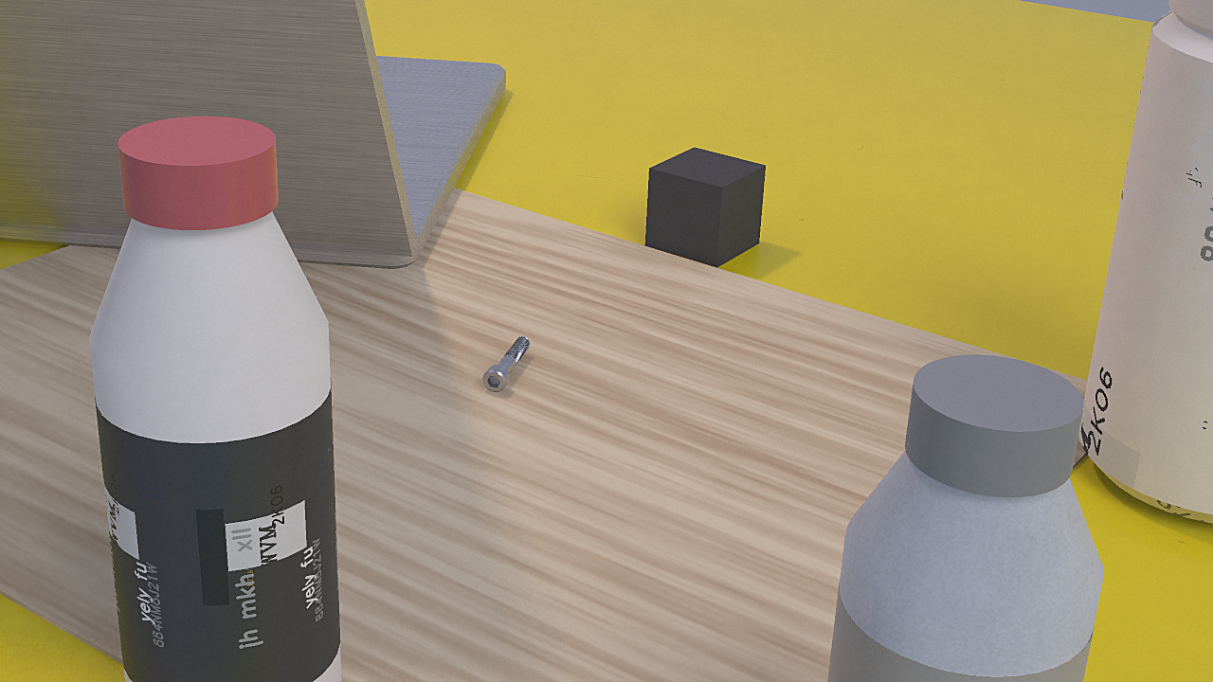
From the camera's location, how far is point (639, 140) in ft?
2.49

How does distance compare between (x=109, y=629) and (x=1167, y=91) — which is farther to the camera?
(x=1167, y=91)

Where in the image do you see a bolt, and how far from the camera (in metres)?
[505,366], 0.529 metres

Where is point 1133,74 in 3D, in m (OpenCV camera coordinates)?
(0.283, -0.143, 0.892)

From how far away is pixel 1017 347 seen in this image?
57.4 centimetres

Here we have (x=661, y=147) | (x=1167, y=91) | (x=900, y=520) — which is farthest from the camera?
(x=661, y=147)

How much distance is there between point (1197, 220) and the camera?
17.16 inches

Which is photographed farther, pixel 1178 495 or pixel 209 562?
pixel 1178 495

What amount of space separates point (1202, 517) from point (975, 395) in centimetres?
20.4

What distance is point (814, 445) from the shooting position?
19.76 inches

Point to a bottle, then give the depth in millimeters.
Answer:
(973,537), 291 millimeters

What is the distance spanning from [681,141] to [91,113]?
29.5 centimetres

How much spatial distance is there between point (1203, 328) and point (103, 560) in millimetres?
296

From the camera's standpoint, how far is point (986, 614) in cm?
29.0

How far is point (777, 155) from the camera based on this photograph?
29.45 inches

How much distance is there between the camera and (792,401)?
20.78 inches

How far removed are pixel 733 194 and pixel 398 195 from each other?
5.07 inches

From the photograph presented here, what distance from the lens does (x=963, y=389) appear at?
29.7 centimetres

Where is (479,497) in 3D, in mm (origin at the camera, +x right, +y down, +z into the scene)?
(-36, 44, 467)
